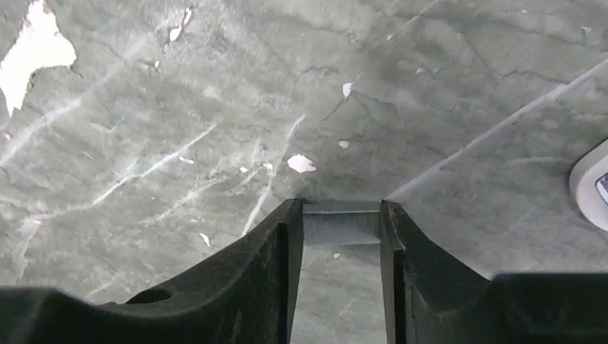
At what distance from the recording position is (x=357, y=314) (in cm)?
17.8

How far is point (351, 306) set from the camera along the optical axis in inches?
6.93

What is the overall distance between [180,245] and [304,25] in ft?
0.298

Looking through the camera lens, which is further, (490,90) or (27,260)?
(27,260)

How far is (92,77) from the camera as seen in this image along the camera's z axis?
0.464 ft

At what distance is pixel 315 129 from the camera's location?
140 millimetres

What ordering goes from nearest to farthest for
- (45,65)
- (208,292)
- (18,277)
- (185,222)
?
(208,292) → (45,65) → (185,222) → (18,277)

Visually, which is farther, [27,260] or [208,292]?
[27,260]

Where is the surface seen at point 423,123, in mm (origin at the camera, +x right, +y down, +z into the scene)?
(36, -14, 134)

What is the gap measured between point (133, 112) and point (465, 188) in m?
0.105

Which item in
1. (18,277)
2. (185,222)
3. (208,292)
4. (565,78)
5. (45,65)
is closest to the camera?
(208,292)

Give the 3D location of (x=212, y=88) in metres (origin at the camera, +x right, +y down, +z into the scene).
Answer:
(-0.026, -0.024, 0.138)

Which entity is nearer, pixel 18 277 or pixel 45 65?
pixel 45 65

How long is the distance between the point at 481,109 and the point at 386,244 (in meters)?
0.048

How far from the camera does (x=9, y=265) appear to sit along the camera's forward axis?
0.612 feet

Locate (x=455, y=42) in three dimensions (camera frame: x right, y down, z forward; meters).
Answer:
(0.041, -0.035, 0.120)

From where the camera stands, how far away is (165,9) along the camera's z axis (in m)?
0.128

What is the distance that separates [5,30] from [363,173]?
109 mm

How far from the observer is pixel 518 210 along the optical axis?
145 mm

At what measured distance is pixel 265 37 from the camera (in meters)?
0.128

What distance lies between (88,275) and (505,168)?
0.507ft

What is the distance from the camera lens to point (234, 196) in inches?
6.17

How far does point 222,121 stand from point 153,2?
3.7cm
